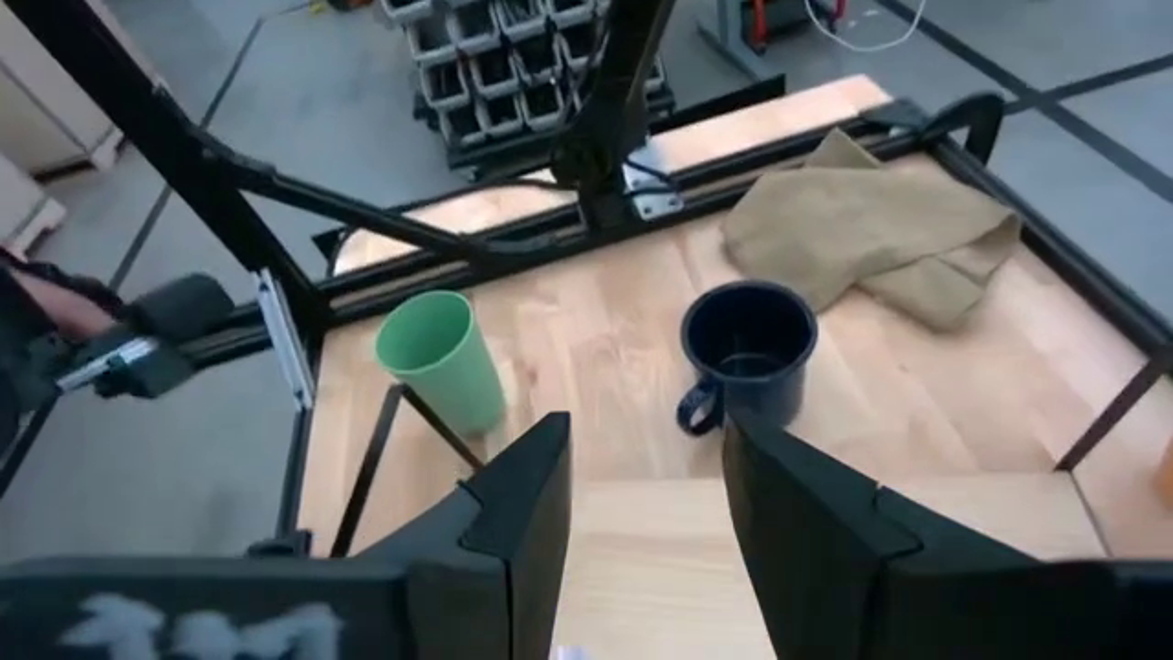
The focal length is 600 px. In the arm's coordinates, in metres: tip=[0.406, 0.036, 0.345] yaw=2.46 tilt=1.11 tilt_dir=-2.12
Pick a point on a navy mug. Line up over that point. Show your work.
Navy mug: at (752, 327)
Going straight down, the gripper lands: below the image
Error right in the image ~ 0.052 m
Error up in the image ~ 0.282 m
Image right, in the arm's axes = (cos(yaw), sin(yaw)) = (cos(2.46), sin(2.46)) = (-0.777, 0.630)
Image up, in the arm's axes = (-sin(yaw), cos(yaw)) = (-0.630, -0.777)
Move = error right * image right + error up * image up = 0.052 * (-0.777, 0.630) + 0.282 * (-0.630, -0.777) = (-0.218, -0.186) m
Goal = tip + move = (0.406, 0.036) + (-0.218, -0.186) = (0.188, -0.150) m
Distance to move = sqrt((-0.218)**2 + (-0.186)**2) = 0.287 m
Already lined up (within 0.02 m)? 0.287 >= 0.02, so no
